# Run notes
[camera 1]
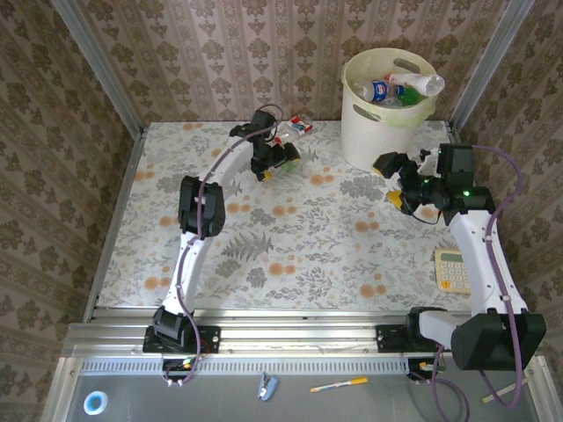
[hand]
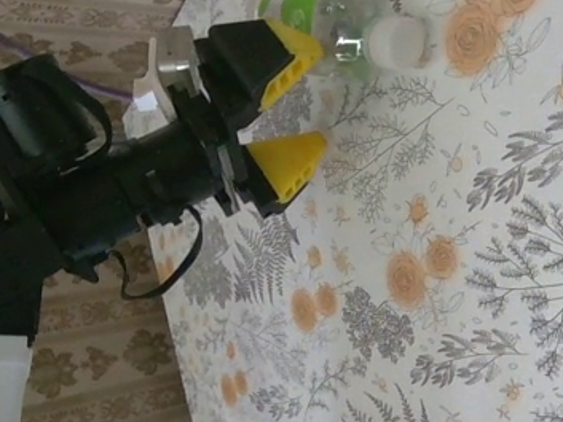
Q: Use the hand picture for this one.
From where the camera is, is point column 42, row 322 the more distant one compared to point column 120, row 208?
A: Yes
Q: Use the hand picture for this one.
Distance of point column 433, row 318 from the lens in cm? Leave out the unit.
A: 42.6
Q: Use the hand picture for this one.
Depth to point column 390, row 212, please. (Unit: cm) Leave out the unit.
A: 45.6
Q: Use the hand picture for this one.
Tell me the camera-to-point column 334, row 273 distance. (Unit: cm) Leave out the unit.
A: 52.4
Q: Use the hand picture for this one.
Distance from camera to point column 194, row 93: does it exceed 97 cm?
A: No
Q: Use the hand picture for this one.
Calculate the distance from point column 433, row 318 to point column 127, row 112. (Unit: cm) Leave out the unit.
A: 64.6
